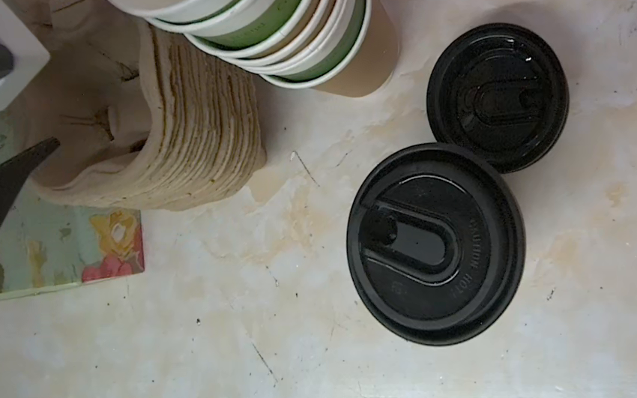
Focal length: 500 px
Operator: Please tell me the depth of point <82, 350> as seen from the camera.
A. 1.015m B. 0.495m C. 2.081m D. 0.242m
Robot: B
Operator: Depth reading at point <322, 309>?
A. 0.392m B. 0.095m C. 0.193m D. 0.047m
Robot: A
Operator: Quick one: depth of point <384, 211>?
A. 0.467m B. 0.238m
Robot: B
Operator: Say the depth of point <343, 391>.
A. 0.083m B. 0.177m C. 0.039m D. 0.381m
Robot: D
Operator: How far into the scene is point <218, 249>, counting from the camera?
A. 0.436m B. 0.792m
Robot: A
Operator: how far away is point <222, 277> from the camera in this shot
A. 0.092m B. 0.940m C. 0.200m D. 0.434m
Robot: D
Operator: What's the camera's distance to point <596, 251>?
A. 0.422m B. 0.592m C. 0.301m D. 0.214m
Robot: C
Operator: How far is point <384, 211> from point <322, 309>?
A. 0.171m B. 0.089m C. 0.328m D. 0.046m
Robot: A
